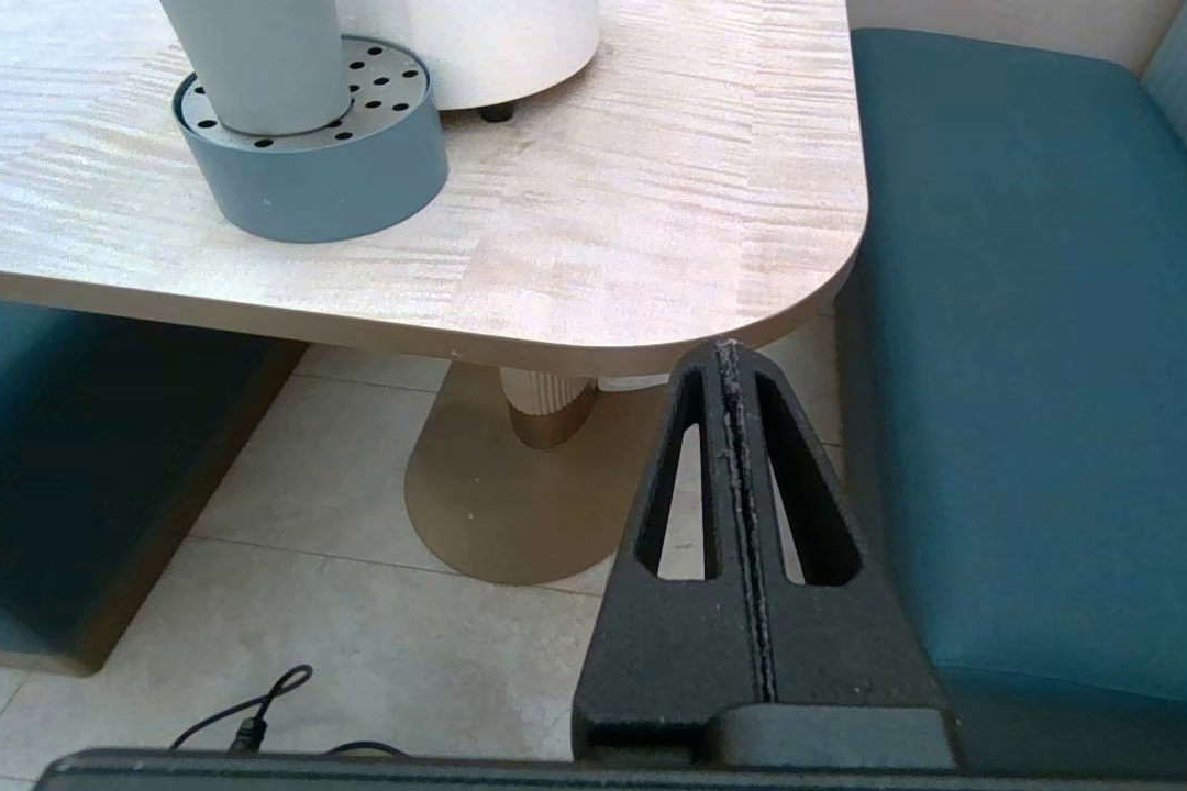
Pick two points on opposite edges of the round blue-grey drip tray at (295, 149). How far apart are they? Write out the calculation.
True span ≈ 11.1 cm
Endpoints: (202, 173), (438, 114)
Apparent span = √((438 − 202)² + (173 − 114)²) = 243 px
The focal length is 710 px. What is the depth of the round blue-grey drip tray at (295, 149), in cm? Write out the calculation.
Distance = focal length × true span / apparent span = 710 × 11.1 / 243 = 32.4 cm
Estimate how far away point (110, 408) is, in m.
0.81
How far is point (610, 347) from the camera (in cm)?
30.0
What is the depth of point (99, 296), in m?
0.32
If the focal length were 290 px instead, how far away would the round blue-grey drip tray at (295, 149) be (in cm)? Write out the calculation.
Distance = focal length × true span / apparent span = 290 × 11.1 / 243 = 13.2 cm
